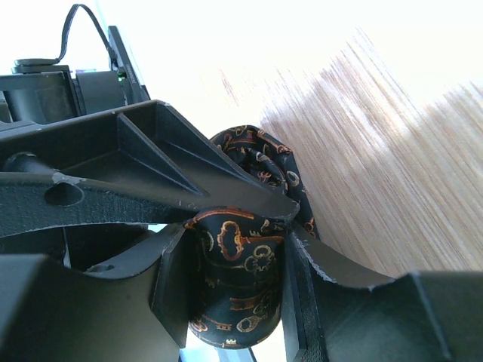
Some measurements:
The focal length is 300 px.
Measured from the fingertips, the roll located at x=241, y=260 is 5.1 cm away.
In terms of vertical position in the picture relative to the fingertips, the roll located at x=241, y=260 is further down.
